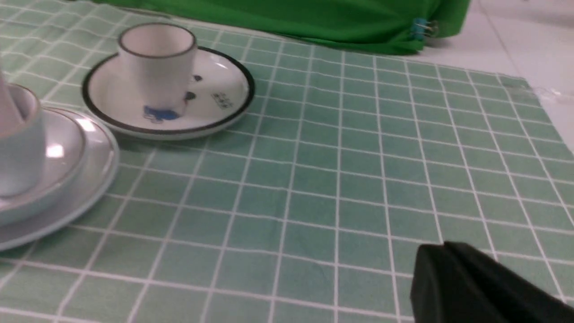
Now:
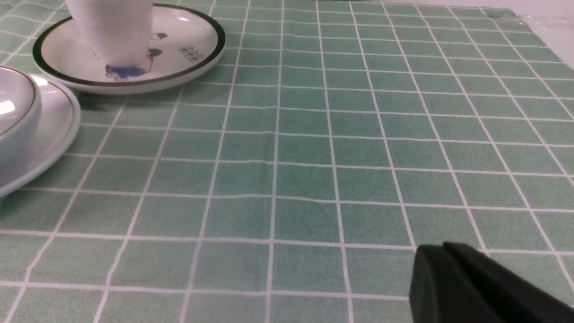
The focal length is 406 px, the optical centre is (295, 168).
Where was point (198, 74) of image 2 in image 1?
[225, 125]
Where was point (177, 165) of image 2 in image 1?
[198, 213]
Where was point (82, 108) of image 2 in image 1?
[120, 150]
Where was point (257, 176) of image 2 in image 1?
[267, 233]
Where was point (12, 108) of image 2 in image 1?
[62, 154]
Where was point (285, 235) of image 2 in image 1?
[286, 293]
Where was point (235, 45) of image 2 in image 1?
[262, 94]
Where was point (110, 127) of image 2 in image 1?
[142, 169]
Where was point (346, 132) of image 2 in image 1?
[352, 194]
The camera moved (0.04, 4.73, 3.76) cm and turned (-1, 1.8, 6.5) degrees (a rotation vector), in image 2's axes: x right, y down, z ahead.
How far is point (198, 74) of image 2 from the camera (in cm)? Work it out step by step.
Same point in image 1: (225, 125)
Lens distortion: small
With the camera's turn undone = (225, 125) rotated by (1, -1.8, -6.5) degrees = (207, 127)
Disparity in y = 127 - 74 = 53 px
Pixels from centre = 127 - 168 = -41 px
Depth = (focal length · move down - pixels from centre · move ahead) / disparity = (406 · 4.73 - (-41) · 3.76) / 53 = (1920.38 - (-154.16)) / 53 = 2074.54 / 53 = 39.1 cm
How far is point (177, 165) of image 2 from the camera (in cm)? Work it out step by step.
Same point in image 1: (198, 213)
Lens distortion: small
With the camera's turn undone = (198, 213) rotated by (1, -1.8, -6.5) degrees = (190, 218)
Disparity in y = 218 - 165 = 53 px
Pixels from centre = 218 - 168 = 50 px
Depth = (focal length · move down - pixels from centre · move ahead) / disparity = (406 · 4.73 - 50 · 3.76) / 53 = (1920.38 - 188) / 53 = 1732.38 / 53 = 32.7 cm
